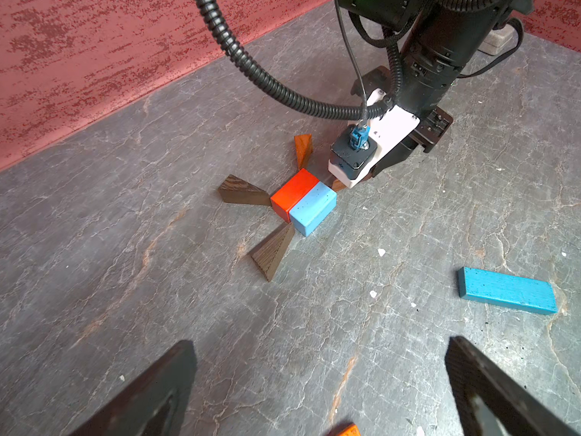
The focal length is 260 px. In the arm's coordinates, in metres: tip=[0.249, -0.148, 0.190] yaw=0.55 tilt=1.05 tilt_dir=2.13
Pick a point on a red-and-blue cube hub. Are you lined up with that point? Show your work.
Red-and-blue cube hub: pixel (302, 201)
Where the gripper would land if lowered straight down: (325, 372)
Offset right in the picture ≈ -0.026 m
Offset up in the picture ≈ 0.164 m
Picture right, in the arm's axes = (cos(yaw), sin(yaw)) = (cos(0.55), sin(0.55)) = (0.853, 0.523)
Picture up, in the arm's axes = (-sin(yaw), cos(yaw)) = (-0.523, 0.853)
Move = offset right × picture right + offset up × picture up = -0.026 × (0.853, 0.523) + 0.164 × (-0.523, 0.853) = (-0.108, 0.126) m
Target = tip + move = (0.249, -0.148) + (-0.108, 0.126) = (0.141, -0.022) m
Distance to move = √((-0.108)² + 0.126²) = 0.166 m
Lined up (within 0.02 m)? 0.166 ≥ 0.02, so no
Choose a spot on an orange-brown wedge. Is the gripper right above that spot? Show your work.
Orange-brown wedge: pixel (303, 148)
Where the gripper would land if lowered straight down: (325, 372)
Offset right in the picture ≈ -0.028 m
Offset up in the picture ≈ 0.246 m
Picture right, in the arm's axes = (cos(yaw), sin(yaw)) = (cos(0.55), sin(0.55)) = (0.853, 0.523)
Picture up, in the arm's axes = (-sin(yaw), cos(yaw)) = (-0.523, 0.853)
Move = offset right × picture right + offset up × picture up = -0.028 × (0.853, 0.523) + 0.246 × (-0.523, 0.853) = (-0.153, 0.195) m
Target = tip + move = (0.249, -0.148) + (-0.153, 0.195) = (0.096, 0.047) m
Distance to move = √((-0.153)² + 0.195²) = 0.248 m
Lined up (within 0.02 m)? 0.248 ≥ 0.02, so no
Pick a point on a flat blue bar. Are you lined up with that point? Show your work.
Flat blue bar: pixel (507, 290)
Where the gripper would land if lowered straight down: (325, 372)
Offset right in the picture ≈ 0.193 m
Offset up in the picture ≈ 0.068 m
Picture right, in the arm's axes = (cos(yaw), sin(yaw)) = (cos(0.55), sin(0.55)) = (0.853, 0.523)
Picture up, in the arm's axes = (-sin(yaw), cos(yaw)) = (-0.523, 0.853)
Move = offset right × picture right + offset up × picture up = 0.193 × (0.853, 0.523) + 0.068 × (-0.523, 0.853) = (0.129, 0.159) m
Target = tip + move = (0.249, -0.148) + (0.129, 0.159) = (0.378, 0.011) m
Distance to move = √(0.129² + 0.159²) = 0.205 m
Lined up (within 0.02 m)? 0.205 ≥ 0.02, so no
